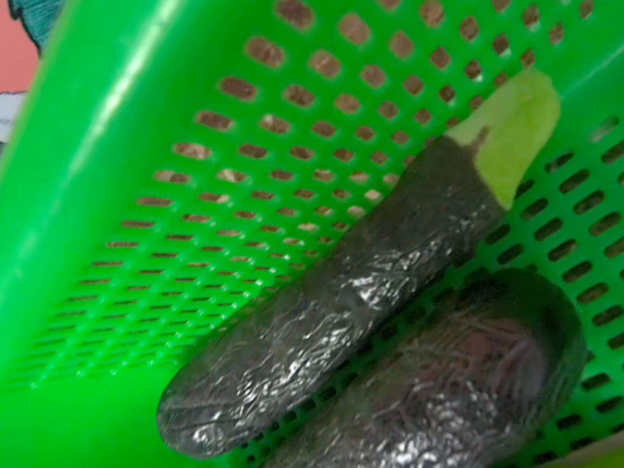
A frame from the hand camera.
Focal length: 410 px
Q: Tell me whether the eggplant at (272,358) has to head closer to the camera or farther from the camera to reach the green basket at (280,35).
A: closer
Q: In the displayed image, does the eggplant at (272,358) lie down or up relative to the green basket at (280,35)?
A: down
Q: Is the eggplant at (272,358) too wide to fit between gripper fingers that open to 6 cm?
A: nope
